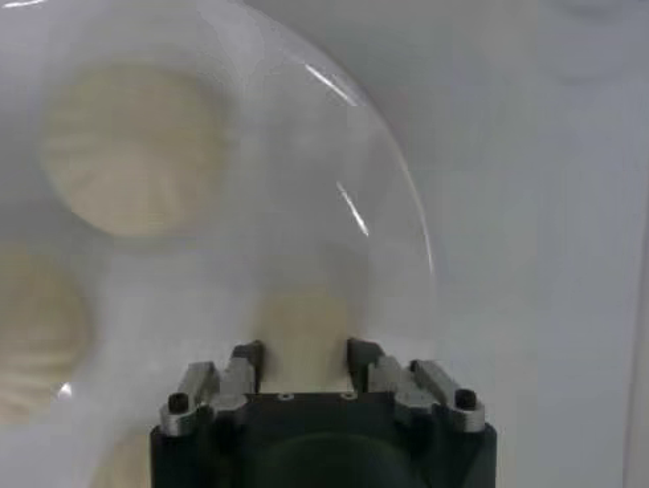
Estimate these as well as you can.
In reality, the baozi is 8.7 cm wide.
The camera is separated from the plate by 24.1 cm.
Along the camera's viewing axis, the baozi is 21.4 cm out.
